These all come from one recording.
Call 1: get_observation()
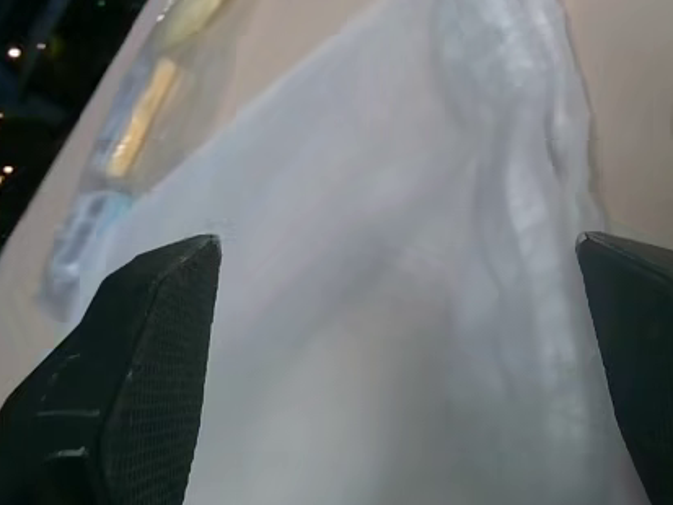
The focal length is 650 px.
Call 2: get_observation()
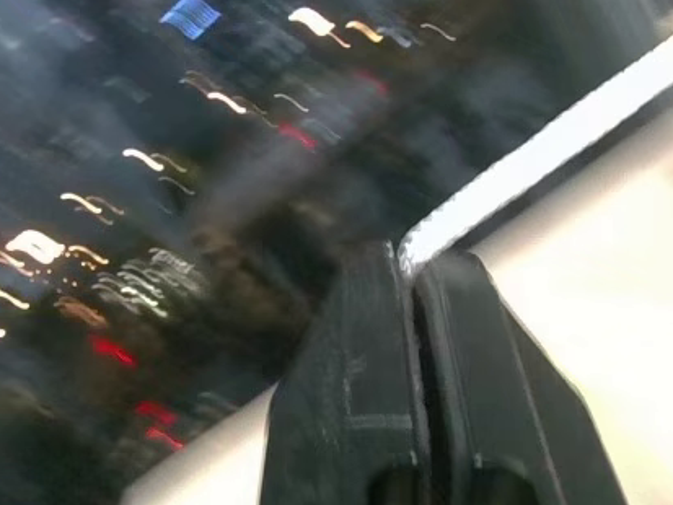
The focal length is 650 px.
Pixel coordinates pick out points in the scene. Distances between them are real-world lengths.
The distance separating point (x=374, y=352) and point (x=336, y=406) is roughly 0.3 inches.
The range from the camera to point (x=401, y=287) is 3.2 inches.
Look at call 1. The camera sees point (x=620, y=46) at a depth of 5.2 inches.
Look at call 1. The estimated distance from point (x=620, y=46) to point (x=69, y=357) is 4.8 inches.
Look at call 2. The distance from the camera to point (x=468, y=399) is 2.6 inches.
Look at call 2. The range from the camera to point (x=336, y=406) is 2.6 inches.
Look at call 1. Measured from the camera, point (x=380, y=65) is 7.7 inches away.
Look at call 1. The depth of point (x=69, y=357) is 2.6 inches.
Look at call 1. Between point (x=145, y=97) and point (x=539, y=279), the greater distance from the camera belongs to point (x=145, y=97).
